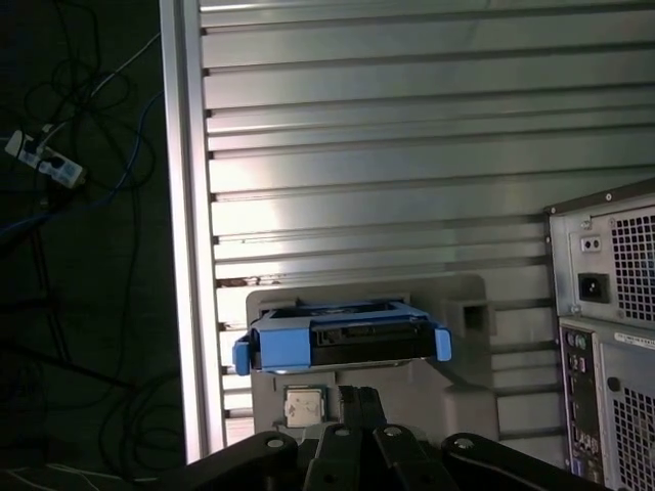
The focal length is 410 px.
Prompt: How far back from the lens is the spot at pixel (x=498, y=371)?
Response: 14.7 inches

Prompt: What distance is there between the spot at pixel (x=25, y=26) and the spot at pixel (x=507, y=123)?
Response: 57.3 inches

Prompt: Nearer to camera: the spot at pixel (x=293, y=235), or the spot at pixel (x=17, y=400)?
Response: The spot at pixel (x=293, y=235)

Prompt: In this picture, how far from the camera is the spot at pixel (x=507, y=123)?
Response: 15.0 inches

